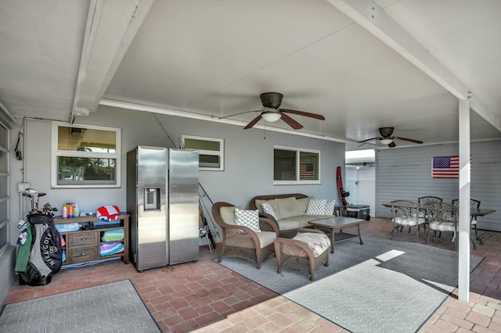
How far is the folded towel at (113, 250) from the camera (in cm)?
421.3
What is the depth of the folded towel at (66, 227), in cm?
392.6
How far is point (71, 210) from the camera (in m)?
4.08
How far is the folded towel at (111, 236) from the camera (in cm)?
422.7
